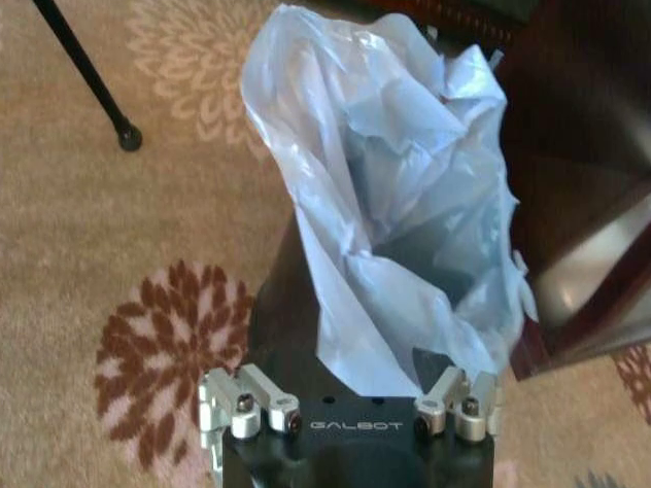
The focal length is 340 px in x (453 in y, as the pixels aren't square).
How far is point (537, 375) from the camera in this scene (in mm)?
666

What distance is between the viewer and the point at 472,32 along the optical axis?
1.06 meters

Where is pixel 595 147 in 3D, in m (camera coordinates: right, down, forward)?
(0.441, -0.118, 0.539)

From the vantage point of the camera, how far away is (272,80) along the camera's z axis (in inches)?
10.65

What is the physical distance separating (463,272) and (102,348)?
42.6 centimetres

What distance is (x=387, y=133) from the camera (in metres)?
0.34

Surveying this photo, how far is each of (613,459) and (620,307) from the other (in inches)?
11.93

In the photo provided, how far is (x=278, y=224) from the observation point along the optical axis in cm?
58.0

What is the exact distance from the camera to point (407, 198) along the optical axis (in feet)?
1.24

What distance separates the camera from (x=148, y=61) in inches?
24.32

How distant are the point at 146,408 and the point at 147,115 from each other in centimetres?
36.5

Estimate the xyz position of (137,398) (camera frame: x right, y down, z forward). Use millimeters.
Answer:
(-220, 136, 391)

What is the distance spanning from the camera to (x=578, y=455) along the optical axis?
620 mm

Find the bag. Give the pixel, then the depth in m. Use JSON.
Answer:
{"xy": [398, 202], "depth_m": 0.378}

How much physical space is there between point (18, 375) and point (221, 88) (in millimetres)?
468

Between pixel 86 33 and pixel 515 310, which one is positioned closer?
pixel 515 310

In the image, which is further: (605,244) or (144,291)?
(605,244)
